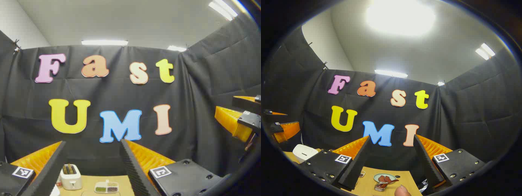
the toaster located at (70, 176) distance to camera (cm) ... 55.8
camera-to-surface at (108, 88) distance (cm) ... 105.2
Euclidean the toaster located at (70, 176)–the surface at (46, 23) (cm) ... 381.1
the surface at (70, 155) camera depth (cm) ... 84.1
camera-to-surface at (150, 37) distance (cm) ... 282.8
